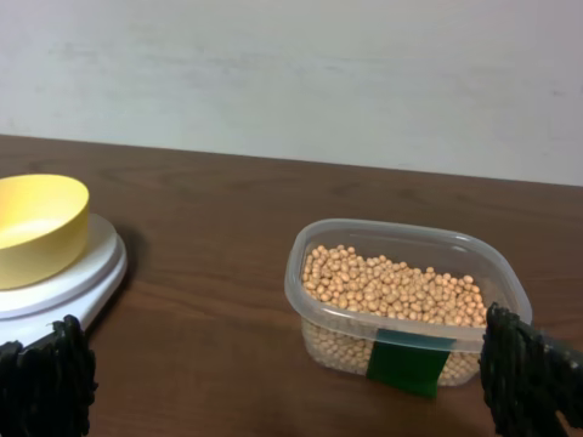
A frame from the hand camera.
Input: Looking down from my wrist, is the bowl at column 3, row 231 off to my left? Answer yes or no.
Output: Yes
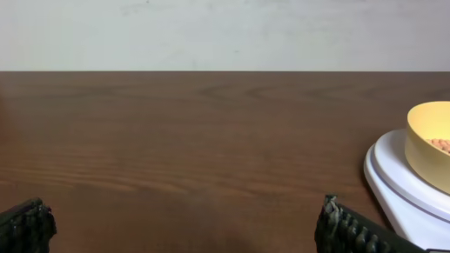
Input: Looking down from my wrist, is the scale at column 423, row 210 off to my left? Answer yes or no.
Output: No
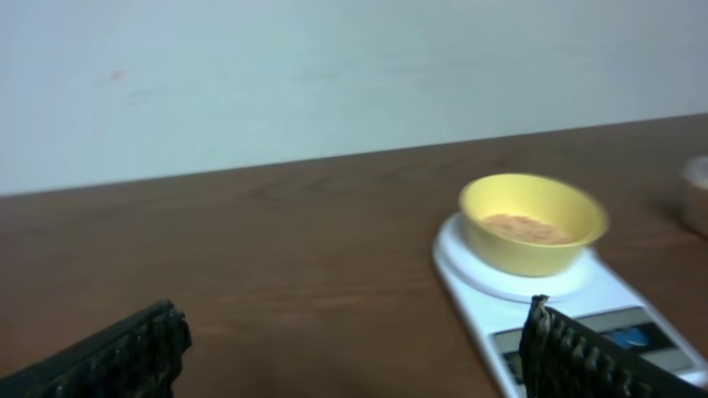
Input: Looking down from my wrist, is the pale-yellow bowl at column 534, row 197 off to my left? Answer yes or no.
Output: No
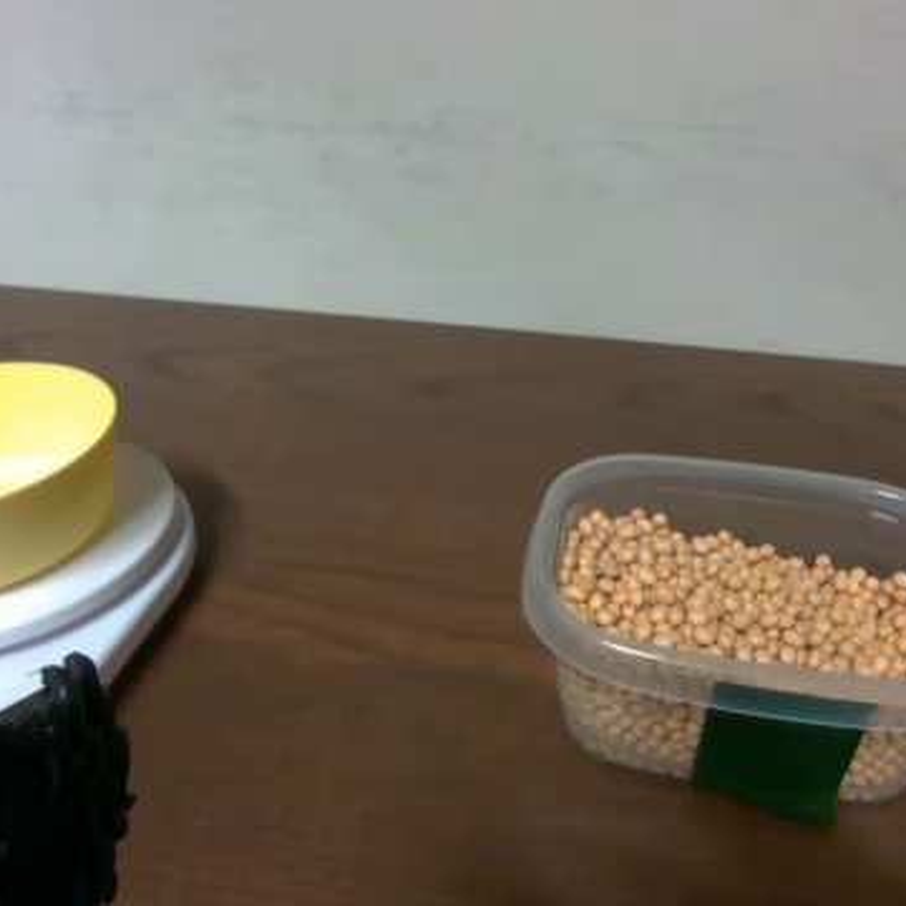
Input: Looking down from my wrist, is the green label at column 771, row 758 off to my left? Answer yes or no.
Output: No
